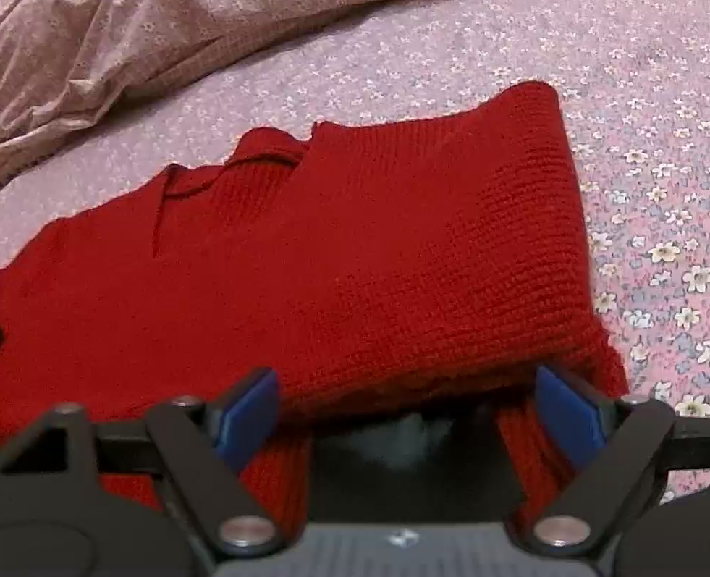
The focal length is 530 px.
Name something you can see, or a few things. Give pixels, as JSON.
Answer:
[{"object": "sweater", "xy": [368, 263]}]

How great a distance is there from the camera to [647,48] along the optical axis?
305 millimetres

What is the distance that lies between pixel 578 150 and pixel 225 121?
32.0 cm

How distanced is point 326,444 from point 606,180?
0.579ft

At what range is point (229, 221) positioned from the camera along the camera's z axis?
315 millimetres

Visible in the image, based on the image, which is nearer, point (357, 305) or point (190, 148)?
point (357, 305)

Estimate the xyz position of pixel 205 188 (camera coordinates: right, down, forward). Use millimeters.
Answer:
(-106, -68, 363)

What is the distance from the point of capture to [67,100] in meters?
0.570

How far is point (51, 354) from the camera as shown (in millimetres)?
261

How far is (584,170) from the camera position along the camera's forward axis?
24.2 centimetres

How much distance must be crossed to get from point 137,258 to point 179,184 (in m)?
0.087

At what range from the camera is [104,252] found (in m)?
0.340

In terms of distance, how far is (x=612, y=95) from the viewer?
0.279 m

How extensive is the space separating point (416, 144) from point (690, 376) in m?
0.197

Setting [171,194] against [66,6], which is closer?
[171,194]

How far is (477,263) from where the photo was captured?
0.164 metres

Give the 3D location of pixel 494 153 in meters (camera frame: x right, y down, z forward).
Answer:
(0.058, -0.056, 0.212)

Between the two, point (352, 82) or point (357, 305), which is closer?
point (357, 305)
